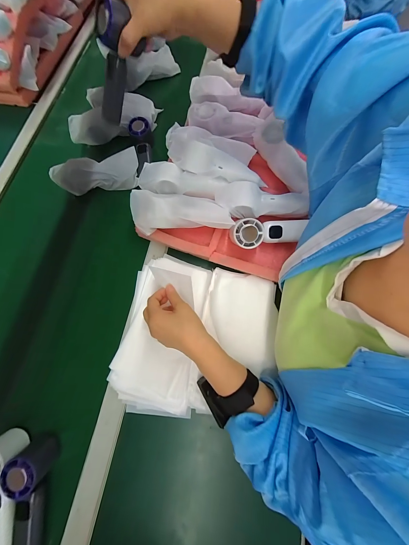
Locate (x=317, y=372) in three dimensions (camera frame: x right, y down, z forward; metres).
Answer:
(0.111, 0.100, 0.235)

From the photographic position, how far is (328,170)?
0.33m

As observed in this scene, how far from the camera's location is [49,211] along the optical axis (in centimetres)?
53.2

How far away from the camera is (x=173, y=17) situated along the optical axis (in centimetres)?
27.6

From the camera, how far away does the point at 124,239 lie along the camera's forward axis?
0.63 metres

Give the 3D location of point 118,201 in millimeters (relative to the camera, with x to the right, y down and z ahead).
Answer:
(-244, -201, 581)

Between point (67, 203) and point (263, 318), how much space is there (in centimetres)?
55.7

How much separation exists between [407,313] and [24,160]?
2.579 ft

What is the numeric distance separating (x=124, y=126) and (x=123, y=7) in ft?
0.83

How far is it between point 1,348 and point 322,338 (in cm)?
65.0

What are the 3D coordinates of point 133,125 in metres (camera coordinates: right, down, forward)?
(-0.168, -0.344, 0.475)

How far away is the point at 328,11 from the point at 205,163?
24.4cm

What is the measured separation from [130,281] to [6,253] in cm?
30.9

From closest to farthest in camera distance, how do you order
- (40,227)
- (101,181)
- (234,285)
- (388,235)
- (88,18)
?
(388,235)
(234,285)
(101,181)
(40,227)
(88,18)

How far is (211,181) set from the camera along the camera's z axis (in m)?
0.43

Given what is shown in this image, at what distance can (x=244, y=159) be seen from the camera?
45.3cm

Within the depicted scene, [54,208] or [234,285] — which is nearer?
[234,285]

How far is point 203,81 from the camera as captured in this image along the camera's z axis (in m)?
0.48

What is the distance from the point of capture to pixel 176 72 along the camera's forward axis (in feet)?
1.92

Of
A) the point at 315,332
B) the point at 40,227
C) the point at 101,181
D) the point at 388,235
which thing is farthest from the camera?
the point at 40,227

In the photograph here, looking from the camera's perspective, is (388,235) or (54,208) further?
(54,208)

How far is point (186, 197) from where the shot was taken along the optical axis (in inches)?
16.02

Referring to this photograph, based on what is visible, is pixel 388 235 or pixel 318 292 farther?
pixel 318 292
